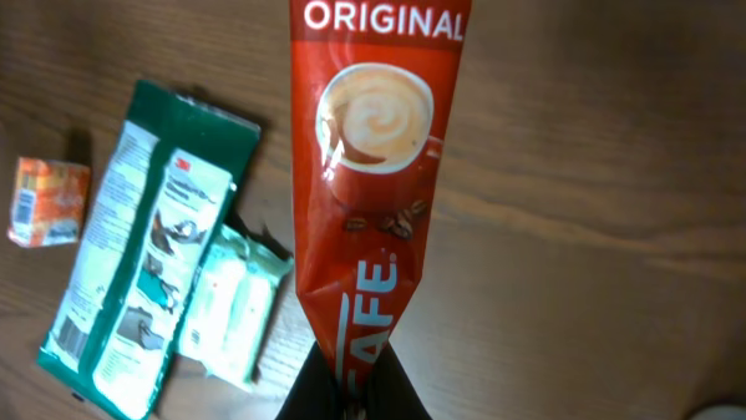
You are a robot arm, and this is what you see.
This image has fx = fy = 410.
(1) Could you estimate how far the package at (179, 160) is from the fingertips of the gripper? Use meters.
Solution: Approx. 0.292 meters.
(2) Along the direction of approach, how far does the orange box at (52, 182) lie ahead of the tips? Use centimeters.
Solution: Approx. 25.4 centimeters.
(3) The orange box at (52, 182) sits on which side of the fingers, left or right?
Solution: Left.
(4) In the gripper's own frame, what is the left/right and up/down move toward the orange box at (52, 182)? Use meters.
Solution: Left 0.252 meters, down 0.041 meters.
